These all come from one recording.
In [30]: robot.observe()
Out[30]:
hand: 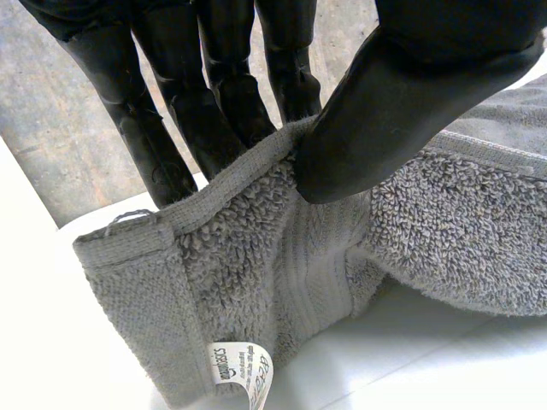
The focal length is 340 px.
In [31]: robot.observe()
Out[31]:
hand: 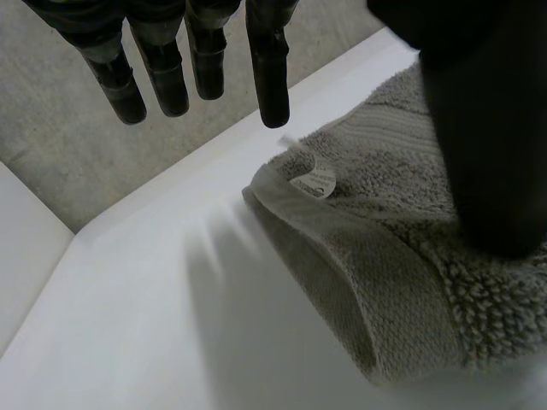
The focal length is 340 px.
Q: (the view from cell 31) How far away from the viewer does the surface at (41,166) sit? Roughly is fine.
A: 506 mm
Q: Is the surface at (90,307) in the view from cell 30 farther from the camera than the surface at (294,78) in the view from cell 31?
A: No
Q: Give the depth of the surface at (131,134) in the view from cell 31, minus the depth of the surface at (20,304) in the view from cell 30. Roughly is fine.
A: 161 mm
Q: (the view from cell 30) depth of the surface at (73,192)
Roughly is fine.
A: 600 mm
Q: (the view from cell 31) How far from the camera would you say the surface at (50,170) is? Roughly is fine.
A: 512 mm
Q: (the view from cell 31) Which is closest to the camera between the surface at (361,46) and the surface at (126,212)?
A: The surface at (126,212)
